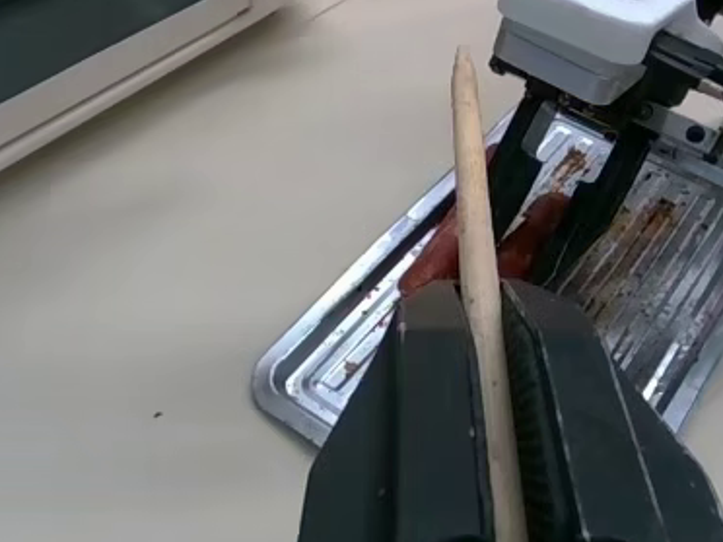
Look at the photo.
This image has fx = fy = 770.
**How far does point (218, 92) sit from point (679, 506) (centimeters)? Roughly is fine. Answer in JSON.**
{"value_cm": 37}

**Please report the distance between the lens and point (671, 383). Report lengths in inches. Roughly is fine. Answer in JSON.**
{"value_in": 11}

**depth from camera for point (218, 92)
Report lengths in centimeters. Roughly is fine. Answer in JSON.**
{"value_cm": 40}

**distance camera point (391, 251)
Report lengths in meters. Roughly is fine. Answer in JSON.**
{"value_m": 0.32}

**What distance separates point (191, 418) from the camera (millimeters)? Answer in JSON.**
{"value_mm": 275}

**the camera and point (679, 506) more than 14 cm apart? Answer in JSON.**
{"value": false}

